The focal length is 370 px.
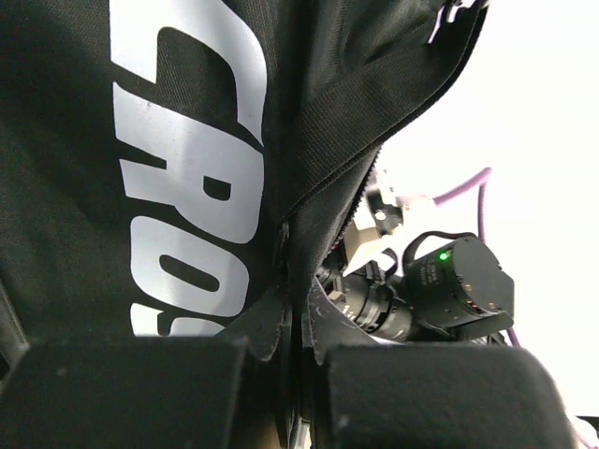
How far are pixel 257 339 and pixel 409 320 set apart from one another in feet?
0.79

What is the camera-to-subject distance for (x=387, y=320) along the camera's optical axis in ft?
0.94

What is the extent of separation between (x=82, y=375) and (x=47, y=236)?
0.676 feet

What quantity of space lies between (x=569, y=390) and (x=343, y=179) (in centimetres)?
76.0

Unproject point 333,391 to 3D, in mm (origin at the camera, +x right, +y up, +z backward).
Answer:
(3, -15, -33)

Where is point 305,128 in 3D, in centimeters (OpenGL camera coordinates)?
(0.1, 2.9, -10.7)

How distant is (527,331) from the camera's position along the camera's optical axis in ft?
2.08

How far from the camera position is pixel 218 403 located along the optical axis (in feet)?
0.10

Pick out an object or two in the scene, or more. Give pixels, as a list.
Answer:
- big white letters (187, 168)

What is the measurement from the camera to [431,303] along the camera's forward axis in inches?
10.34

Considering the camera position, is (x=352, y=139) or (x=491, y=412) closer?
(x=491, y=412)

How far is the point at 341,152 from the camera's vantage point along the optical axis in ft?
0.34

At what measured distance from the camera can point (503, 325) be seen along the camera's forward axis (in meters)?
0.26

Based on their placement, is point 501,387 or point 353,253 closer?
point 501,387

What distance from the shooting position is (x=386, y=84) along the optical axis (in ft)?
0.32

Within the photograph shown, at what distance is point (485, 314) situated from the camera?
246 millimetres
